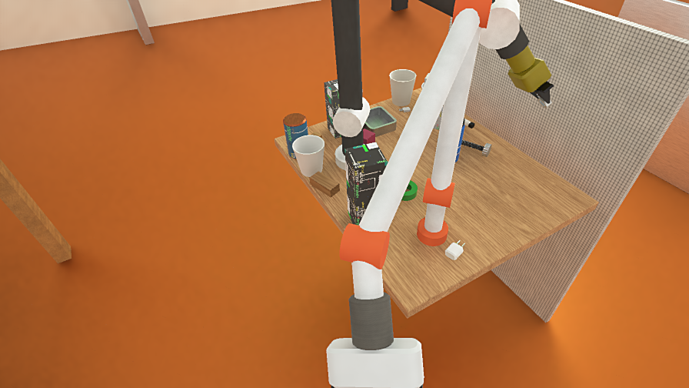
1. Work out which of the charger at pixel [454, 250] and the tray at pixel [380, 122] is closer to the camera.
the charger
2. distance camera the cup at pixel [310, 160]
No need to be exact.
roughly 1073 millimeters
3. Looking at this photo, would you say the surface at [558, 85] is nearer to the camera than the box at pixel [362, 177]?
no
